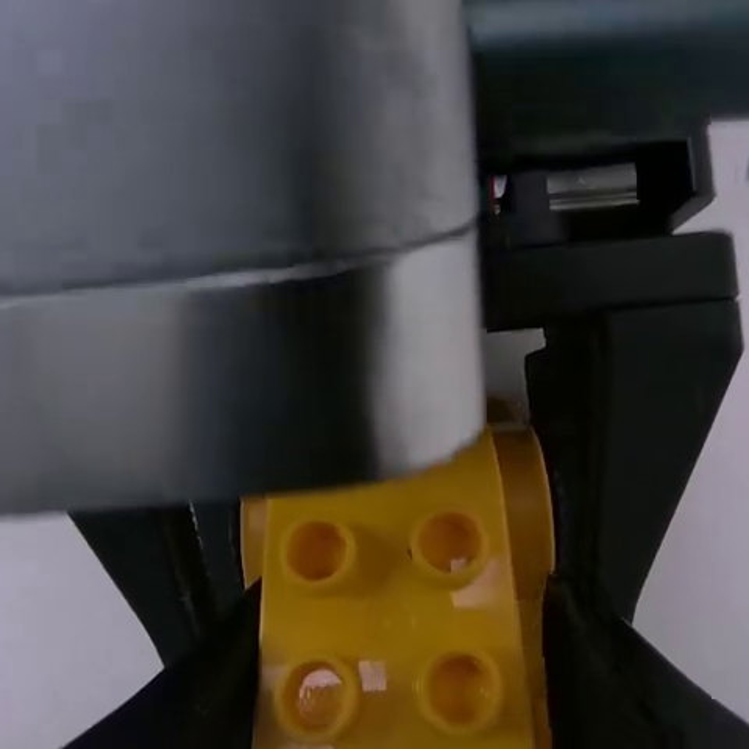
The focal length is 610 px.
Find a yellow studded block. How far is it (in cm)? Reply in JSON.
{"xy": [392, 640], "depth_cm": 7.8}
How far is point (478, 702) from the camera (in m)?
0.076
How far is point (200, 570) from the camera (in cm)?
9.6
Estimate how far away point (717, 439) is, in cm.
14.6
